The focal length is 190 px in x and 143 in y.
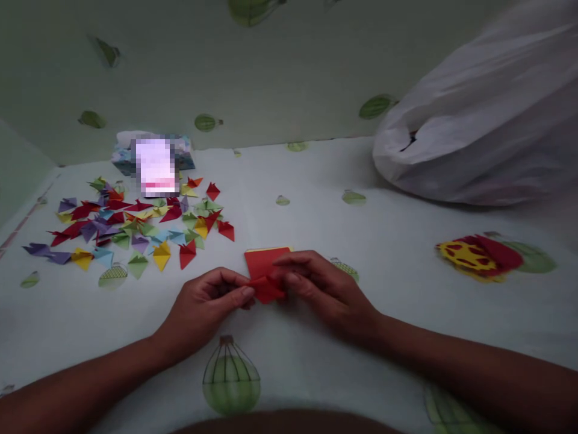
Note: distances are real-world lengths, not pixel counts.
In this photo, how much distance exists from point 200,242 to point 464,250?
39.9 cm

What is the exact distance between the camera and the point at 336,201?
41.3 cm

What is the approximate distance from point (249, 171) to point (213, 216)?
0.633ft

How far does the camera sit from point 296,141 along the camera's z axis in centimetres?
54.9

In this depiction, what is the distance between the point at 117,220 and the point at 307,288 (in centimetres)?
35.1

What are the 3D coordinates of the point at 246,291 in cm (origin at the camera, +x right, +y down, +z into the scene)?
(-4.6, 10.9, 20.2)

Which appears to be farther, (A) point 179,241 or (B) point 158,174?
(B) point 158,174

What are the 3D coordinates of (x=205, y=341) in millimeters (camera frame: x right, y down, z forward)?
(-81, 169, 170)

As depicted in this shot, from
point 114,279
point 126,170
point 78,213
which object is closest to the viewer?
point 114,279

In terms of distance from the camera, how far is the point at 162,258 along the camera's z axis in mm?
255

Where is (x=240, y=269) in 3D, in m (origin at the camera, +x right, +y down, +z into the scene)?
(-0.070, 0.104, 0.271)

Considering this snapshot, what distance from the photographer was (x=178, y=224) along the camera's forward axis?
302 millimetres

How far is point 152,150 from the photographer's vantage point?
12.75 inches

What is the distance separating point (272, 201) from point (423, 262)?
0.257 m

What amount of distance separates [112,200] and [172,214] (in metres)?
0.146

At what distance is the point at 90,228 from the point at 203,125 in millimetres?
378

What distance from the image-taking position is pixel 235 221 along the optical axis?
0.331 m

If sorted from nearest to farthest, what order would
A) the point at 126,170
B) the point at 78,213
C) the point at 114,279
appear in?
the point at 114,279
the point at 78,213
the point at 126,170

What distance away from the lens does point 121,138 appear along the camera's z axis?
318 millimetres

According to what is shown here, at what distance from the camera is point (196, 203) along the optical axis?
344mm

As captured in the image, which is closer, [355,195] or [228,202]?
[228,202]

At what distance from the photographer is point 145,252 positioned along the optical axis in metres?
0.254
